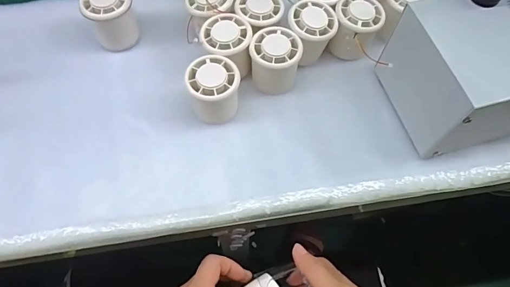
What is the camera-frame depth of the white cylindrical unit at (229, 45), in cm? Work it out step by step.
Opposite edges: (200, 29), (250, 69)
True size parallel to the image plane ≈ 7.3 cm
Size in the image = √((250 - 200)² + (69 - 29)²) = 64 px
Focal length ≈ 370 px
Distance = focal length × true size / size in the image = 370 × 7.3 / 64 = 42.2 cm
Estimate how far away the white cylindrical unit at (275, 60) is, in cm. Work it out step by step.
Opposite edges: (274, 26), (274, 95)
True size parallel to the image plane ≈ 7.8 cm
Size in the image = 95 - 26 = 69 px
Distance = focal length × true size / size in the image = 370 × 7.8 / 69 = 41.8 cm
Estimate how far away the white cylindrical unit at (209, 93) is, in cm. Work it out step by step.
Opposite edges: (212, 54), (212, 124)
True size parallel to the image plane ≈ 7.4 cm
Size in the image = 124 - 54 = 70 px
Distance = focal length × true size / size in the image = 370 × 7.4 / 70 = 39.1 cm
